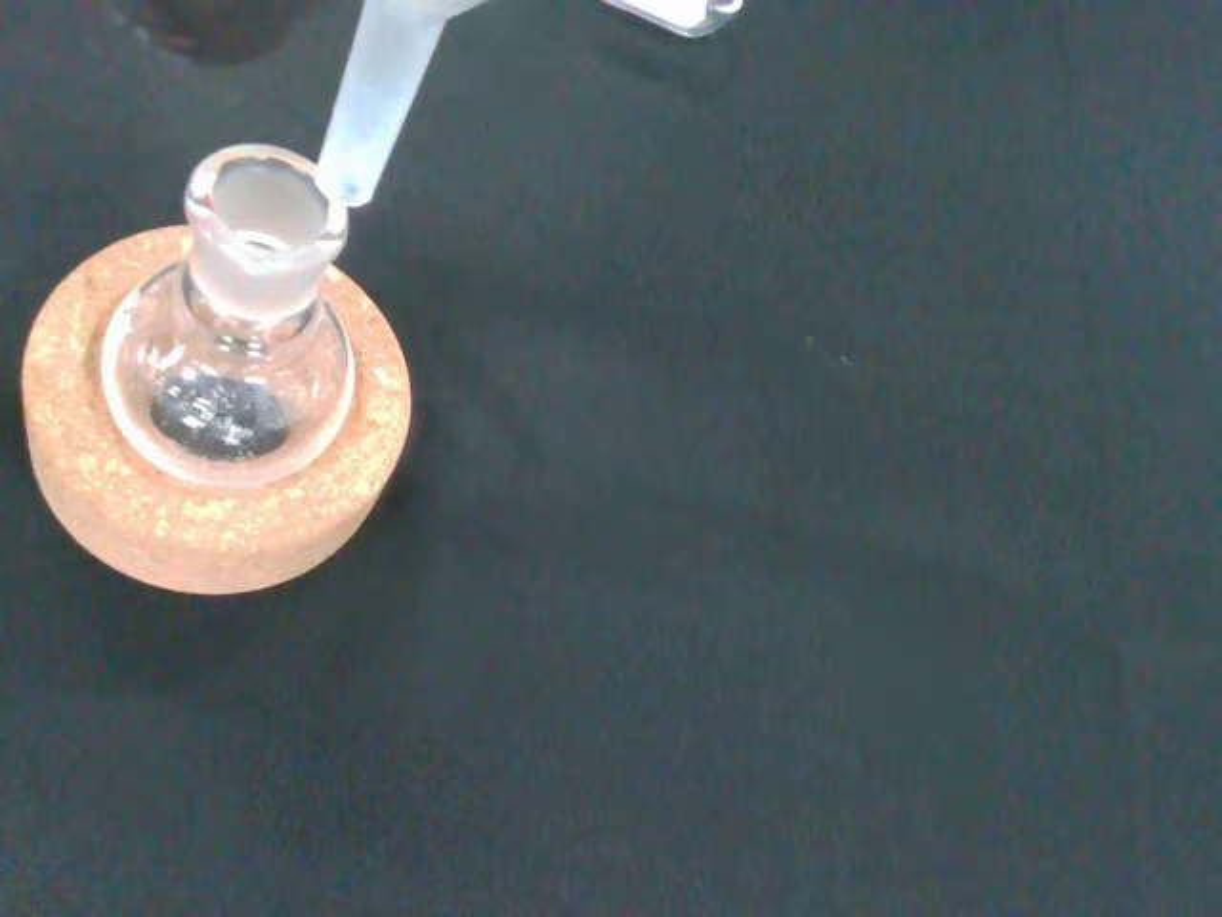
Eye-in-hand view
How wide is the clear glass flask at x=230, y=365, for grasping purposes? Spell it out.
five centimetres
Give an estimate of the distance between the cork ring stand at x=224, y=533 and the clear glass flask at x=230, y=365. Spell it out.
three centimetres
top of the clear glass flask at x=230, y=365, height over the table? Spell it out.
nine centimetres
